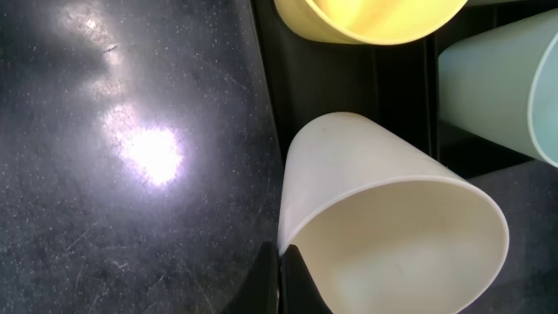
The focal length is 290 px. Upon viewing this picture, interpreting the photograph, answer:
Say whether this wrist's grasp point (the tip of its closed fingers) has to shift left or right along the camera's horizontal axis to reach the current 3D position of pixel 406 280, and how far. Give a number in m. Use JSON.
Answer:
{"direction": "right", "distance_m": 0.054}

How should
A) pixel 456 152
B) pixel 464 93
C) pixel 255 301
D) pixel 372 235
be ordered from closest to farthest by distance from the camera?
pixel 255 301
pixel 372 235
pixel 464 93
pixel 456 152

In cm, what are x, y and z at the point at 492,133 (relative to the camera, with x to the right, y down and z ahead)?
(11.3, -1.4, 14.9)

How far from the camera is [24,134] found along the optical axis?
161mm

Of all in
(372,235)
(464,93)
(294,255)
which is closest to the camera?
(294,255)

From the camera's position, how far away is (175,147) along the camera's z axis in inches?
6.92

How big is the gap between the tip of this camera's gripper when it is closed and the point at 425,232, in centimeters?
6.5

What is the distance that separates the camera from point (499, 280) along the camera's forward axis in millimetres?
245

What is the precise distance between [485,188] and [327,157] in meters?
0.179

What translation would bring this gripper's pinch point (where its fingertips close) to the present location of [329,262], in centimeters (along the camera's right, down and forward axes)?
(2.2, 1.5, 2.5)

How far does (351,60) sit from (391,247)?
0.361 feet

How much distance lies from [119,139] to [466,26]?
8.84 inches

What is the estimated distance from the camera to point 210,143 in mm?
178

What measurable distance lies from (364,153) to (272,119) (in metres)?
0.089

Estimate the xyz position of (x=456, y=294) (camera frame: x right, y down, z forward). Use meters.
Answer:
(0.067, 0.050, 0.106)

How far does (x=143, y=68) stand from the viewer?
0.160 metres

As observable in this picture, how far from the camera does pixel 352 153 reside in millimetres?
101

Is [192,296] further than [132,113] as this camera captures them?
Yes

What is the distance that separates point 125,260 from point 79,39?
5.47 inches

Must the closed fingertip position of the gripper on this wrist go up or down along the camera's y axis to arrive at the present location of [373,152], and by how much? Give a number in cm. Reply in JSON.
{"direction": "up", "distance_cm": 3.3}

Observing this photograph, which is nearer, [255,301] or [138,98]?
[255,301]

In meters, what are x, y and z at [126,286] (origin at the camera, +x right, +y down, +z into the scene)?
(-0.106, 0.089, 0.199)

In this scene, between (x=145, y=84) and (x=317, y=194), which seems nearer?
(x=317, y=194)

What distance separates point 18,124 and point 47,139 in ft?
0.050

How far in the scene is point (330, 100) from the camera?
0.586ft

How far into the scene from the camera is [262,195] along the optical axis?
19.3 centimetres

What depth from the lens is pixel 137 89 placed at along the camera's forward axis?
0.533ft
